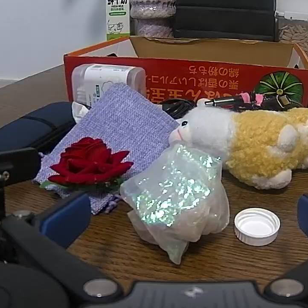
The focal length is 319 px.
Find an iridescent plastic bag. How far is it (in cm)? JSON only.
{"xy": [179, 202], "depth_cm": 16.2}
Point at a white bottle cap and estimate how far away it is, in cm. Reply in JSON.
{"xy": [256, 225], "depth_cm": 20.1}
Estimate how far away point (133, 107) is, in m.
0.320
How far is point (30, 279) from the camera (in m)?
0.053
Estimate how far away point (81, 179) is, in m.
0.219
